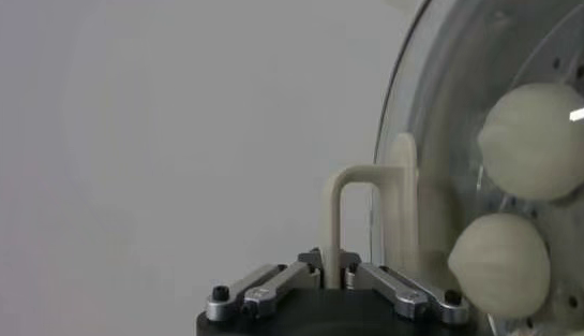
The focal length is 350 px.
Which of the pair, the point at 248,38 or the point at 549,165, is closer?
the point at 549,165

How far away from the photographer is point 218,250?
1.587 feet

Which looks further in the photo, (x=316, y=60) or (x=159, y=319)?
(x=316, y=60)

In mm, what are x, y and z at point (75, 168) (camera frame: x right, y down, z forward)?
(-303, 0, 511)

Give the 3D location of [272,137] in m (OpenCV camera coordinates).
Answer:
(-0.027, -0.043, 0.513)

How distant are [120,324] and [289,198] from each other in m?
0.273

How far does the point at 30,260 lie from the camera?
0.485 meters

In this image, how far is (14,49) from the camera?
54.0 cm

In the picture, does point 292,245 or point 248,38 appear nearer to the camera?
point 292,245

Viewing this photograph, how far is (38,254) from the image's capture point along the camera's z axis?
487 millimetres

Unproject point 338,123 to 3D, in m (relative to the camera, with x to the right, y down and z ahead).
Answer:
(0.067, -0.064, 0.510)

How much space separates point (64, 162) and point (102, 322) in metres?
0.224

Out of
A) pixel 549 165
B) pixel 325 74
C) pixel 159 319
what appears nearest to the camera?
pixel 549 165

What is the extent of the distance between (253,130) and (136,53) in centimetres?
21.5

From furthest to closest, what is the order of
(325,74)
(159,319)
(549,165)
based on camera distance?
(325,74), (159,319), (549,165)

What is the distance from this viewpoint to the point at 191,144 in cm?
51.6

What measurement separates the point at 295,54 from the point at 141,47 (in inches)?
9.15

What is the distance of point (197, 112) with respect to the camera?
1.722ft

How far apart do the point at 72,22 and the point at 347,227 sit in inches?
20.28

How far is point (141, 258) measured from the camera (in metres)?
0.484

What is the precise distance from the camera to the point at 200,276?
477mm

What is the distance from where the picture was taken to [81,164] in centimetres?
51.2

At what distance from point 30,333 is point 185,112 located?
0.347 m
